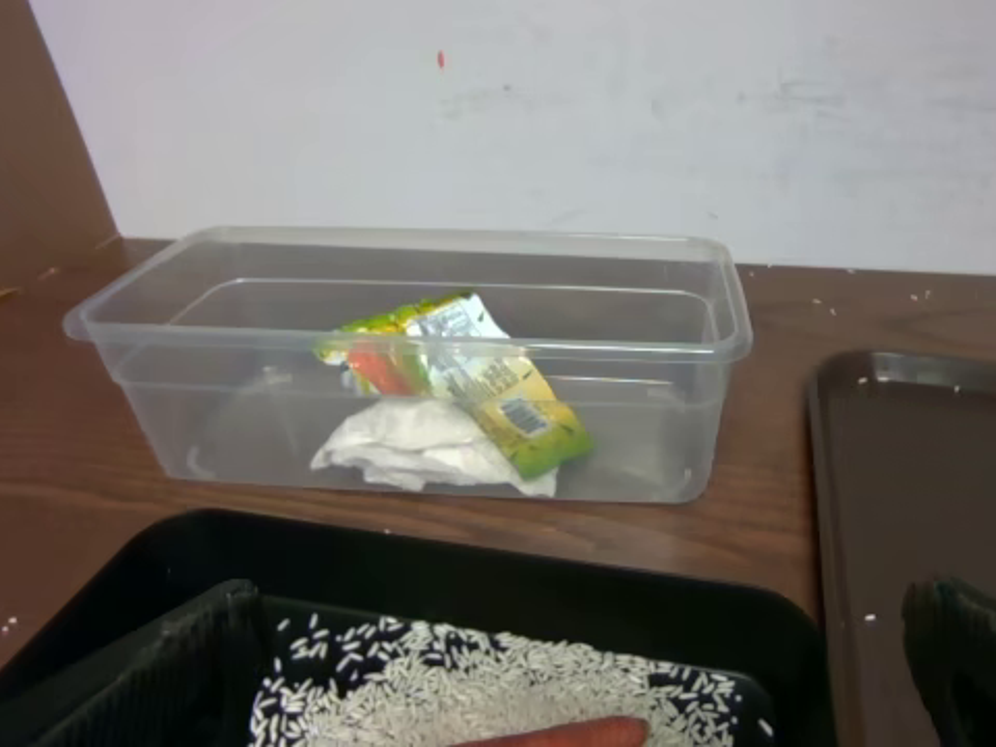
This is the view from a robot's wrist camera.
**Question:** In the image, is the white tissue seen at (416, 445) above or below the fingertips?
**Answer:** above

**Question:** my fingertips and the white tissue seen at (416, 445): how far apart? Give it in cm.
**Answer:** 25.2

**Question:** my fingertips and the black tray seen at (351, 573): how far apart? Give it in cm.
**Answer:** 21.6

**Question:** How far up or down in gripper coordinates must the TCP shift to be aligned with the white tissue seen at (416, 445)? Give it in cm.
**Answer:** down by 10.5

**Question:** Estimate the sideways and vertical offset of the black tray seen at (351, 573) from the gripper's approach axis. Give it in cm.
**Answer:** left by 9.9, down by 12.7

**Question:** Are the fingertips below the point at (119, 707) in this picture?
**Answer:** no

